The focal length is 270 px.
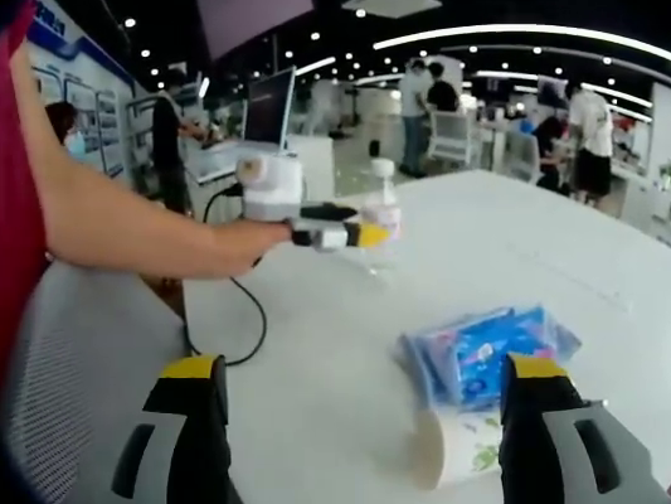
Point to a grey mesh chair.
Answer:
(72, 386)

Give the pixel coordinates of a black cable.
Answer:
(265,321)

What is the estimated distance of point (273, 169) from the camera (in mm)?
261

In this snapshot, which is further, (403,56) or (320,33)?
(403,56)

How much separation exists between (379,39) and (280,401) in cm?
561.9

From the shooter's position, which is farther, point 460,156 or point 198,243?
point 460,156

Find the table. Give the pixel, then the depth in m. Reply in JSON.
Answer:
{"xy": [317, 422], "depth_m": 0.218}

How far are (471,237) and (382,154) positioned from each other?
470.2 cm

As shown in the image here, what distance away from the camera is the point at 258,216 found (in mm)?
278

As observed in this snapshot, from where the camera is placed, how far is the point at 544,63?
9.400 feet

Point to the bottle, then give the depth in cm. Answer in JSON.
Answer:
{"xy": [382, 209], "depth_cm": 36.9}

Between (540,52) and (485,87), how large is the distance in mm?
2425

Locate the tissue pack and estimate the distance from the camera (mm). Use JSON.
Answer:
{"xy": [487, 349], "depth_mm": 226}

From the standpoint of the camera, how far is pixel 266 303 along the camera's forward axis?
1.246 feet

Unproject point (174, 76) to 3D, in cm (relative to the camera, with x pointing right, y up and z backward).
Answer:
(-278.0, 283.9, -312.1)

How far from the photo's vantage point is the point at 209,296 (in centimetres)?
39.5

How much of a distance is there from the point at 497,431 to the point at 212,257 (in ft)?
0.985

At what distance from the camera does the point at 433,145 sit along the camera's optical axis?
2655mm

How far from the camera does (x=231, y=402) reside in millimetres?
236

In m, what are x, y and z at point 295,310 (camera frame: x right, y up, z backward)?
(-0.057, -0.081, -0.363)

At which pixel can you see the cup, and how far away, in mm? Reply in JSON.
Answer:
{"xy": [462, 446], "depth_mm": 128}

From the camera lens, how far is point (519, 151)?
207.3 cm

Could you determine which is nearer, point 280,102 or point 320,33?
point 280,102
